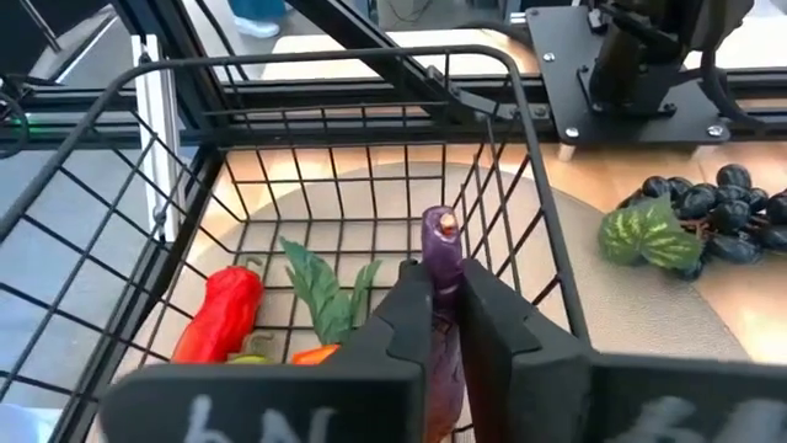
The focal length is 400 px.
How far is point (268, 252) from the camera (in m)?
0.295
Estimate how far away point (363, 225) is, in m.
0.304
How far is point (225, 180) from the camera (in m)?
0.347
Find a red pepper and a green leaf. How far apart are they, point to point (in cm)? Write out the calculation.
Red pepper: at (219, 326), depth ≈ 22.8 cm
Green leaf: at (670, 247), depth ≈ 23.3 cm
Difference across the image ≈ 26.8 cm
Depth difference = 23.3 - 22.8 = 0.5 cm
Distance = √(difference across the image² + depth difference²) = √(26.8² + 0.5²) = 26.8 cm
